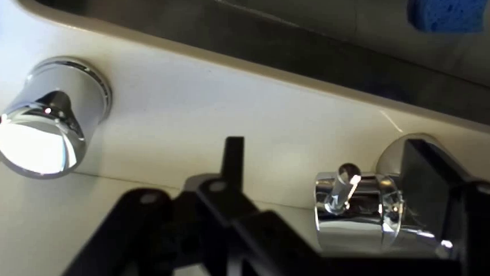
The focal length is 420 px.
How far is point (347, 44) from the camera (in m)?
0.449
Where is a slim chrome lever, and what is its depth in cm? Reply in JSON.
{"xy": [347, 187], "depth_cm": 22.7}
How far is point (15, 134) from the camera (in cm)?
18.8
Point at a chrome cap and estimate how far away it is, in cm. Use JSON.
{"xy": [49, 118], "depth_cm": 19.1}
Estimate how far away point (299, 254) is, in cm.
8.7
